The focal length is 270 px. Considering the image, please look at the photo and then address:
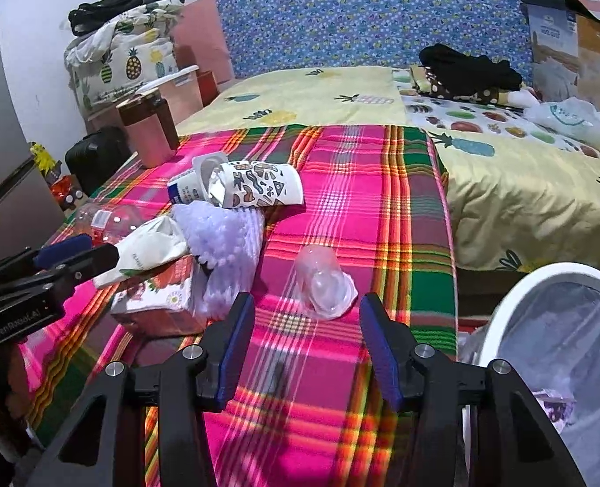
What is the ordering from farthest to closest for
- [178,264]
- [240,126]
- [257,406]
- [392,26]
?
[392,26] → [240,126] → [178,264] → [257,406]

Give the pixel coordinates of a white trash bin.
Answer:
(576, 381)

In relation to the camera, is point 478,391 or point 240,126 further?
point 240,126

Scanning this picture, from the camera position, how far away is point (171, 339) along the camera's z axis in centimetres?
18.4

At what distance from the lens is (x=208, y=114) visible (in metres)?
0.895

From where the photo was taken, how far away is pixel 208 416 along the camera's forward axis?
138 millimetres

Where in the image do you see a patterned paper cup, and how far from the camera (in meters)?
(258,189), 0.244 meters

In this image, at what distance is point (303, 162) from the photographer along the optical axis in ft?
1.110

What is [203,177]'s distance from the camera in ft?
0.835

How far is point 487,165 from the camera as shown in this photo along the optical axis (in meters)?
0.420

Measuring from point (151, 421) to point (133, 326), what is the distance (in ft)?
0.238

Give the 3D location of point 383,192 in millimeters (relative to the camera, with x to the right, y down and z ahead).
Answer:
(88, -53, 272)

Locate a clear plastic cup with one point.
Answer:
(324, 286)

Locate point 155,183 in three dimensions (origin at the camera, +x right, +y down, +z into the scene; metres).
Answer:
(-0.229, -0.092, 0.377)

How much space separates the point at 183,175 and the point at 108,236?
0.103 m

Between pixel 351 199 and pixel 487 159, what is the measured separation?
15.11 inches

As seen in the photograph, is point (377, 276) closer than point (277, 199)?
Yes

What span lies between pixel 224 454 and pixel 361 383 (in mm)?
94

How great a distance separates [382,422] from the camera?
0.409 feet

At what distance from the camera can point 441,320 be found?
0.163 m
